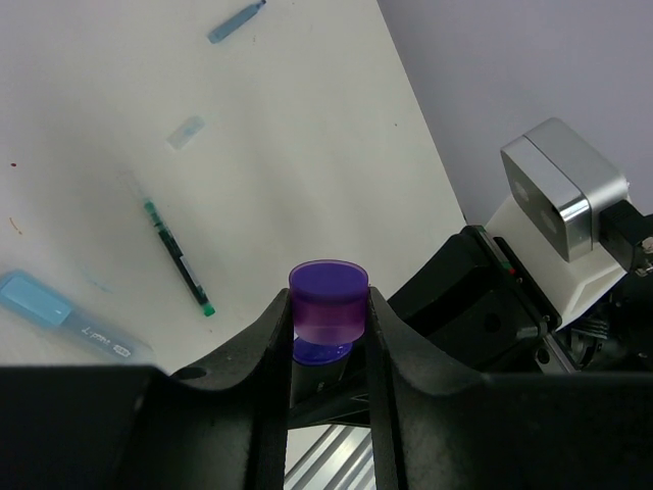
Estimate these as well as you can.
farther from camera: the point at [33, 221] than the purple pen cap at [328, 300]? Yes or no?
Yes
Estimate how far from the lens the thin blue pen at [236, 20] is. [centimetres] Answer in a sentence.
Along the camera's viewing axis, the thin blue pen at [236, 20] is 43.9 cm out.
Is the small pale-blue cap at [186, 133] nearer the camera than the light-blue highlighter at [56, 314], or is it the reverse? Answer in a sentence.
Of the two, the small pale-blue cap at [186, 133] and the light-blue highlighter at [56, 314], the one nearest the camera is the light-blue highlighter.
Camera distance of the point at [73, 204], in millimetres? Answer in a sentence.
The point at [73, 204] is at a depth of 307 mm.
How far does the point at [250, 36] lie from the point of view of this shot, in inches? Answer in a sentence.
Along the camera's viewing axis, the point at [250, 36] is 17.8 in out.
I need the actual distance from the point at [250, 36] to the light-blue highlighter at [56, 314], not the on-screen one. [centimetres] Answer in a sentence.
As the crow flies, the point at [250, 36] to the light-blue highlighter at [56, 314] is 35.2 cm.
